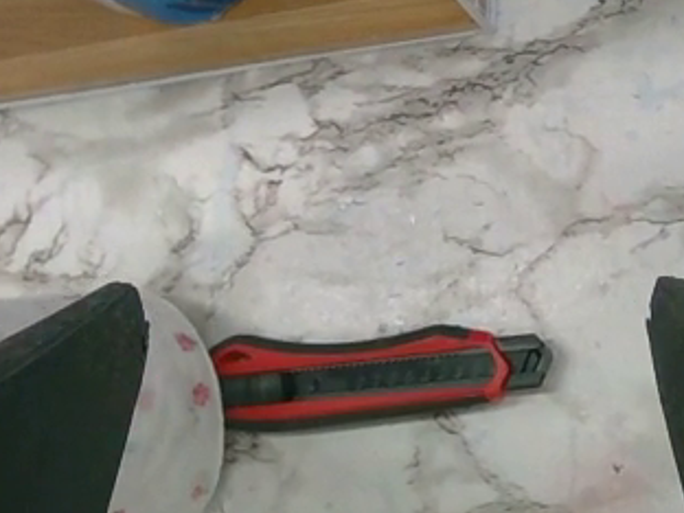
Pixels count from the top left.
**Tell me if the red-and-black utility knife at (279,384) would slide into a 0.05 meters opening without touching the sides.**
yes

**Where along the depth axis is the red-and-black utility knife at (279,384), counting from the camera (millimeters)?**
350

